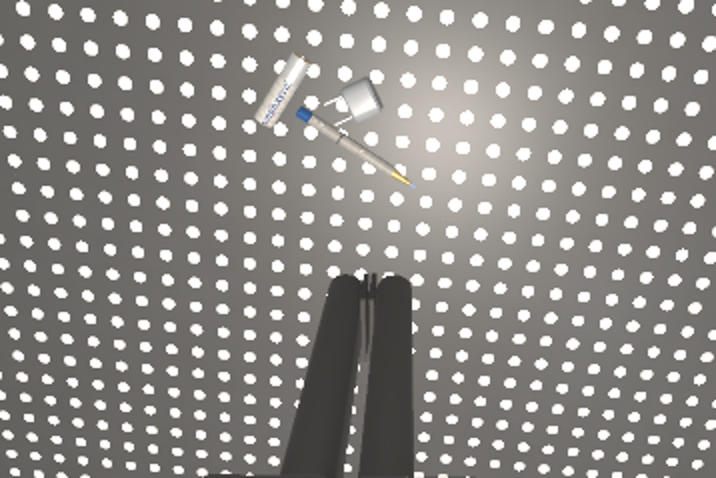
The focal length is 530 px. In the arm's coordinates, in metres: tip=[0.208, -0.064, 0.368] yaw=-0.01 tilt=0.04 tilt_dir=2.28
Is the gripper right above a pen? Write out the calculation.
Pen: pixel (351, 145)
Spot straight below the gripper: (404, 109)
Error right in the image ≈ -0.046 m
Error up in the image ≈ -0.030 m
Image right, in the arm's axes = (cos(yaw), sin(yaw)) = (cos(-0.01), sin(-0.01)) = (1.000, -0.010)
Image up, in the arm's axes = (-sin(yaw), cos(yaw)) = (0.010, 1.000)
Move = error right * image right + error up * image up = -0.046 * (1.000, -0.010) + (-0.030) * (0.010, 1.000) = (-0.046, -0.030) m
Goal = tip + move = (0.208, -0.064) + (-0.046, -0.030) = (0.162, -0.094) m
Distance to move = sqrt((-0.046)^2 + (-0.030)^2) = 0.055 m
Lined up (within 0.02 m)? 0.055 >= 0.02, so no
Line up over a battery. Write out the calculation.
Battery: pixel (283, 89)
Spot straight below the gripper: (404, 109)
Error right in the image ≈ -0.100 m
Error up in the image ≈ 0.018 m
Image right, in the arm's axes = (cos(yaw), sin(yaw)) = (cos(-0.01), sin(-0.01)) = (1.000, -0.010)
Image up, in the arm's axes = (-sin(yaw), cos(yaw)) = (0.010, 1.000)
Move = error right * image right + error up * image up = -0.100 * (1.000, -0.010) + 0.018 * (0.010, 1.000) = (-0.100, 0.019) m
Goal = tip + move = (0.208, -0.064) + (-0.100, 0.019) = (0.108, -0.045) m
Distance to move = sqrt((-0.100)^2 + 0.019^2) = 0.102 m
Lined up already (within 0.02 m)? 0.102 >= 0.02, so no
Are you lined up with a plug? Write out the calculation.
Plug: pixel (359, 101)
Spot straight below the gripper: (404, 109)
Error right in the image ≈ -0.036 m
Error up in the image ≈ 0.011 m
Image right, in the arm's axes = (cos(yaw), sin(yaw)) = (cos(-0.01), sin(-0.01)) = (1.000, -0.010)
Image up, in the arm's axes = (-sin(yaw), cos(yaw)) = (0.010, 1.000)
Move = error right * image right + error up * image up = -0.036 * (1.000, -0.010) + 0.011 * (0.010, 1.000) = (-0.036, 0.011) m
Goal = tip + move = (0.208, -0.064) + (-0.036, 0.011) = (0.172, -0.053) m
Distance to move = sqrt((-0.036)^2 + 0.011^2) = 0.038 m
Lined up (within 0.02 m)? 0.038 >= 0.02, so no
